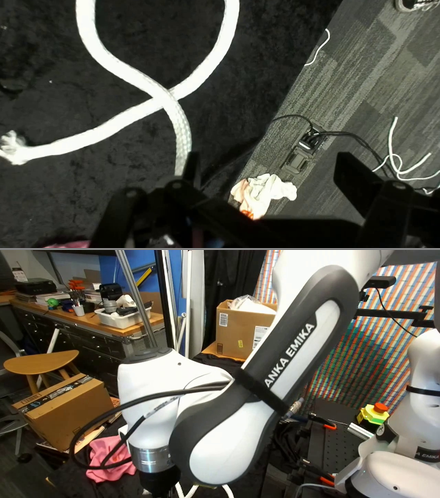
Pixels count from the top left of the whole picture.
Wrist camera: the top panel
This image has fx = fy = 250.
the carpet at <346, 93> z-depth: 137 centimeters
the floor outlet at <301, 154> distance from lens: 144 centimeters
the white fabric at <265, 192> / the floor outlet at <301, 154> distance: 30 centimeters
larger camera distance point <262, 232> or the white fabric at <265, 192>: The white fabric at <265, 192>
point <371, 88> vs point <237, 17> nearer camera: Point <237, 17>
